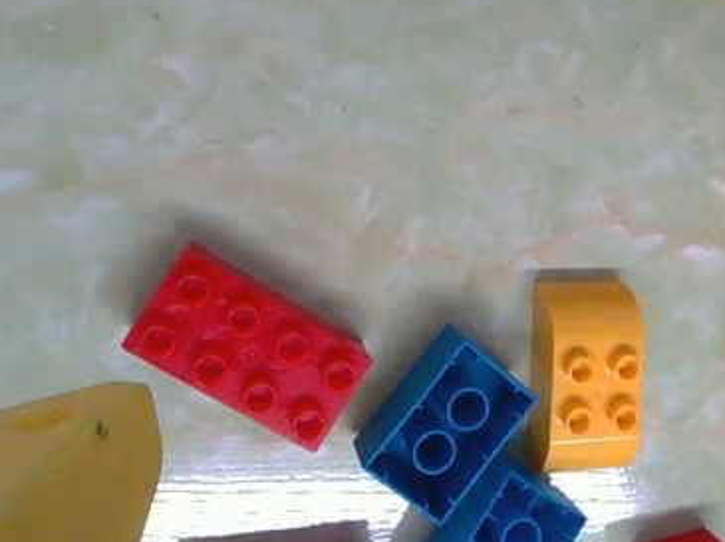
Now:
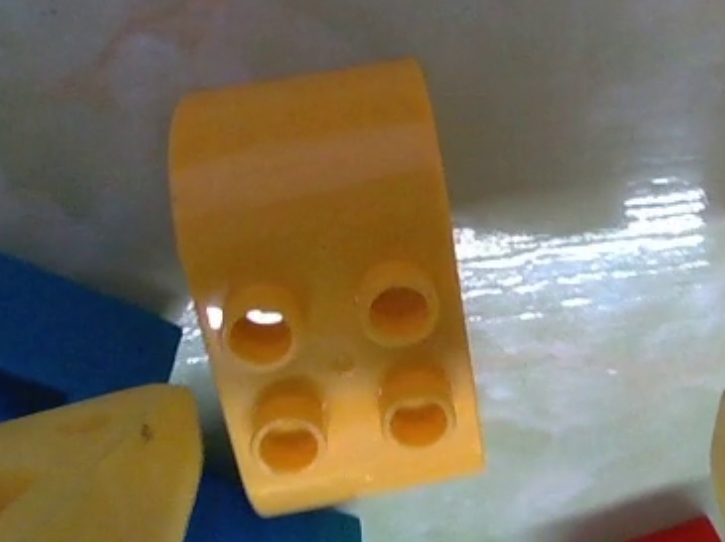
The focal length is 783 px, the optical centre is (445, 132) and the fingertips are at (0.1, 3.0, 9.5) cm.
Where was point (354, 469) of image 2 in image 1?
[599, 437]
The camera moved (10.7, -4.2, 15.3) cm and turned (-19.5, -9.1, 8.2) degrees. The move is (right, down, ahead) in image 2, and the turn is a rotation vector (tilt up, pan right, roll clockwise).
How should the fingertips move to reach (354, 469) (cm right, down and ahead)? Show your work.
In image 1: (599, 437)
Lens distortion: small
With the camera's turn undone = (599, 437) rotated by (19.5, 9.1, -8.2) degrees = (742, 131)
Disparity in x = 742 - 354 = 388 px
Pixels from centre = 742 - 445 = 297 px
Depth = (focal length × move right - pixels from centre × move ahead) / disparity = (783 × 10.7 - 297 × 15.3) / 388 = (8378.1 - 4544.1) / 388 = 3834 / 388 = 9.9 cm
Right of the camera = (x - centre x) × depth / focal length = (354 - 445) × 9.9 / 783 = -1.2 cm
Down from the camera = (y - centre y) × depth / focal length = (469 - 132) × 9.9 / 783 = 4.3 cm
Offset = (right, down, depth) - fingertips = (-1.2, 4.3, 9.9) - (0.1, 3.0, 9.5) = (-1.3, 1.3, 0.4) cm
Between the fingers? maybe
